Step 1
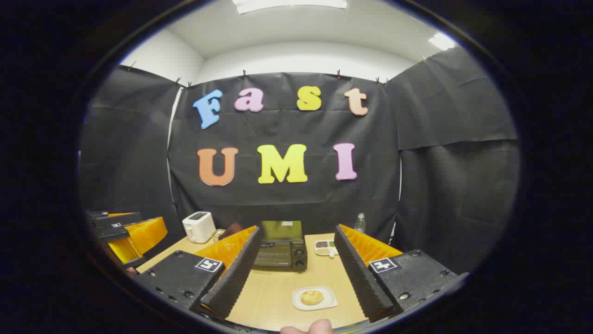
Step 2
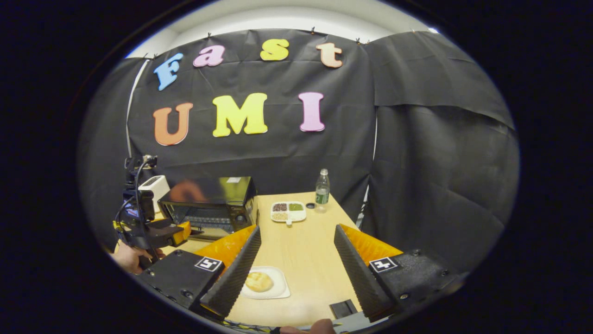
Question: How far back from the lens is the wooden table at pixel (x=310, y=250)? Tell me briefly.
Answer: About 43.9 cm from the camera.

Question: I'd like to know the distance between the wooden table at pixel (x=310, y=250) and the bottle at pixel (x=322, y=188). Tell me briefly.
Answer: Just about 29.5 cm.

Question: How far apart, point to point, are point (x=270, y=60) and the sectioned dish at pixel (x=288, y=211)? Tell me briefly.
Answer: It's about 105.9 cm.

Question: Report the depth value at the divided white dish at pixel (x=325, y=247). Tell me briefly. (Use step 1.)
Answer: Around 69.9 cm.

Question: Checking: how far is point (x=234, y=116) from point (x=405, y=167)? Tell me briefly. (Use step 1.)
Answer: My estimate is 136.7 cm.

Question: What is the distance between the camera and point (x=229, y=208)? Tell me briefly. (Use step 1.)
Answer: 97.2 cm or so.

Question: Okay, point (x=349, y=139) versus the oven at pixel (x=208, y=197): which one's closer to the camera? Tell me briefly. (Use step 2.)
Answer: The oven at pixel (x=208, y=197), by the look of it.

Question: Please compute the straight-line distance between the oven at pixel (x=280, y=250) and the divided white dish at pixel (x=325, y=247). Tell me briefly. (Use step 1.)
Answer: They're about 33.5 cm apart.

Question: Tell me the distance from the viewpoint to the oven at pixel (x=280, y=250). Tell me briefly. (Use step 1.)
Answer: 48.1 cm or so.

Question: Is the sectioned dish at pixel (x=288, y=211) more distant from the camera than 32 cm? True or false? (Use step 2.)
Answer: true

